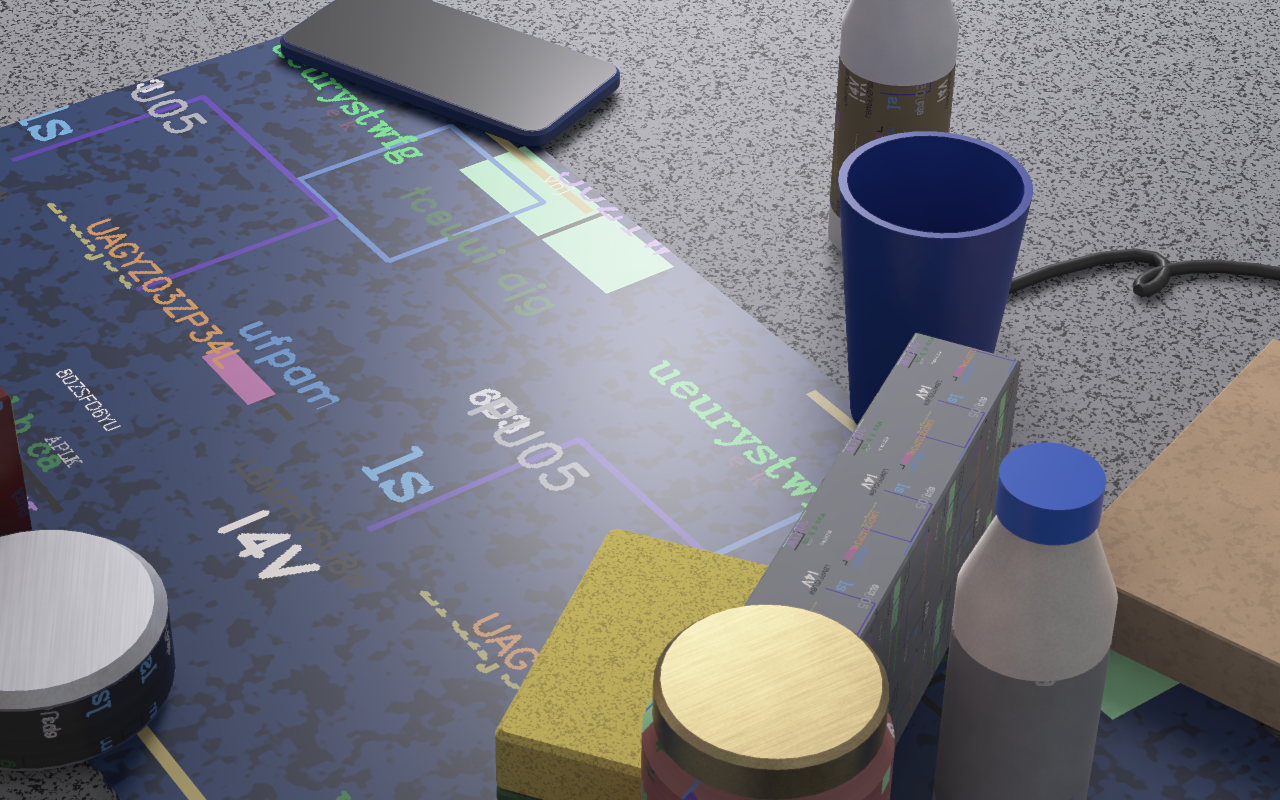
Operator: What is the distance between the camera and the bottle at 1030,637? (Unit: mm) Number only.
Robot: 782
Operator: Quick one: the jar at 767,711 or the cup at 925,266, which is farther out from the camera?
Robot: cup
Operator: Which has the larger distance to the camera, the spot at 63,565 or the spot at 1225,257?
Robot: spot at 1225,257
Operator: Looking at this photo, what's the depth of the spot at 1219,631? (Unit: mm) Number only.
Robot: 893
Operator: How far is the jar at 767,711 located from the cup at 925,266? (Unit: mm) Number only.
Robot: 267
